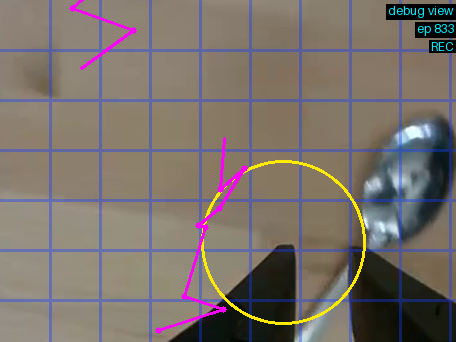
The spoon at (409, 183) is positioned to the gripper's right.
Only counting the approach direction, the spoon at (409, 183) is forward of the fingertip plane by 0.081 m.
